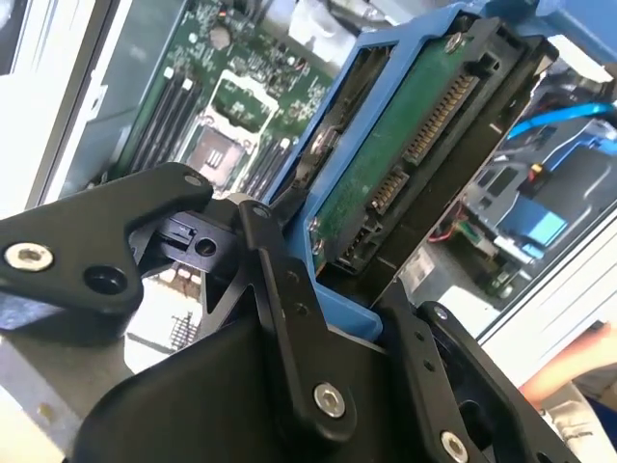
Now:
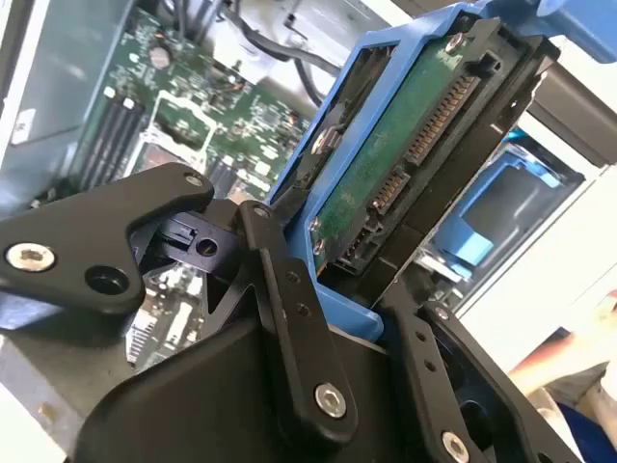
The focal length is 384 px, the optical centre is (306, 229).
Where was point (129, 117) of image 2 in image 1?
[185, 99]
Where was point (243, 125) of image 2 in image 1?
[299, 108]
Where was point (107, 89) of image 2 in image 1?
[167, 70]
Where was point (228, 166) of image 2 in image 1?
[283, 150]
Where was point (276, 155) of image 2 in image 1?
hidden
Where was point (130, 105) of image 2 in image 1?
[188, 87]
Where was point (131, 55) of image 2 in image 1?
[190, 35]
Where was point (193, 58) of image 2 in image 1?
[253, 38]
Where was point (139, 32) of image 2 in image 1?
[200, 11]
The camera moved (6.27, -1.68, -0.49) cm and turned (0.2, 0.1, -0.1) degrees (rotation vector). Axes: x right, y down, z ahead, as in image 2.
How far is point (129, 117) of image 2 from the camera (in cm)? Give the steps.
Match in image 1: (185, 99)
Lens distortion: small
Corrected for the turn = (185, 99) rotated by (-0.2, -0.1, 0.1) degrees = (185, 100)
Parallax in x = 185 - 129 = 56 px
Pixels from centre = 185 - 306 = -121 px
Depth = (focal length × move right - pixels from centre × move ahead) / parallax = (384 × 6.27 - (-121) × (-0.49)) / 56 = (2407.68 - 59.29) / 56 = 2348.39 / 56 = 41.9 cm
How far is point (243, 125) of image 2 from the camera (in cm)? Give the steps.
Match in image 1: (299, 108)
Lens distortion: small
Corrected for the turn = (299, 108) rotated by (-0.2, -0.1, 0.1) degrees = (299, 109)
Parallax in x = 299 - 243 = 56 px
Pixels from centre = 299 - 306 = -7 px
Depth = (focal length × move right - pixels from centre × move ahead) / parallax = (384 × 6.27 - (-7) × (-0.49)) / 56 = (2407.68 - 3.43) / 56 = 2404.25 / 56 = 42.9 cm
